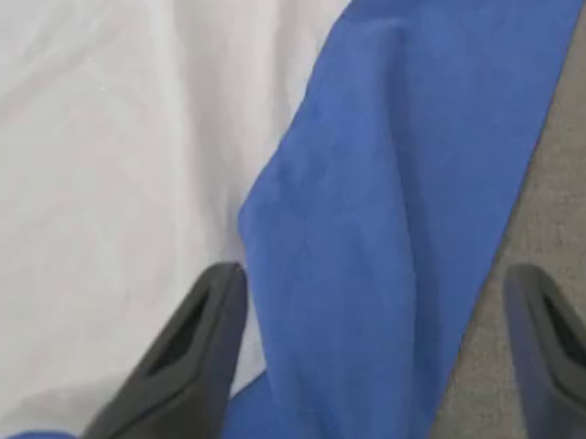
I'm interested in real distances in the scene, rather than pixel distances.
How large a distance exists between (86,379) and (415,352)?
0.107m

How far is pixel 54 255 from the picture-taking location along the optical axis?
27.1cm

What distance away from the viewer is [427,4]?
0.332m

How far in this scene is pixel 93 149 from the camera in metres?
0.308

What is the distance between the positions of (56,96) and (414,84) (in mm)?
170

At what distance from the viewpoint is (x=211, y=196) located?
263mm

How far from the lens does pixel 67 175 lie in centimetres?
29.9

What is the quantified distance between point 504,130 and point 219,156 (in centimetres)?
11.7

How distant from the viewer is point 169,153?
0.292 metres

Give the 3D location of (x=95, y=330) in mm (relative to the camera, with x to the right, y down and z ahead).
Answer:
(-68, 39, 243)

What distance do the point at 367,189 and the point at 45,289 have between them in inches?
4.90

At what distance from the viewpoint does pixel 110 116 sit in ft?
1.052

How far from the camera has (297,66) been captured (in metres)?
0.321

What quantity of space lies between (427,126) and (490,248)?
0.067m

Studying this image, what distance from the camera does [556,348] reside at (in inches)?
3.51

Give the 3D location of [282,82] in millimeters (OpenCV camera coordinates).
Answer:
(-4, -62, 313)

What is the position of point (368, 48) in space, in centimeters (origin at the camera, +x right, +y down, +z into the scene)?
(3.4, -7.6, 29.9)

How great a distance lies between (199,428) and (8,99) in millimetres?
296
